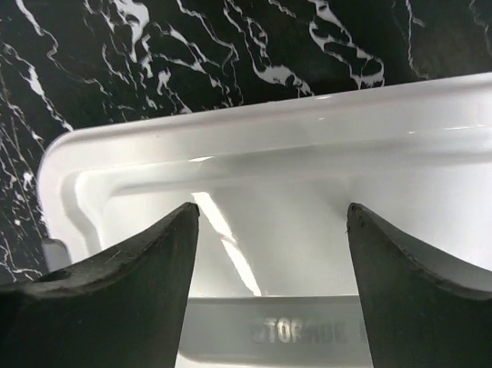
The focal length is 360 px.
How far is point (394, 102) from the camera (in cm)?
14.2
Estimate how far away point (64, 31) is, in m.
0.329
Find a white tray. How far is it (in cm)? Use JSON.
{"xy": [455, 158], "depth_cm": 14.8}
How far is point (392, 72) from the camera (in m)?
0.284
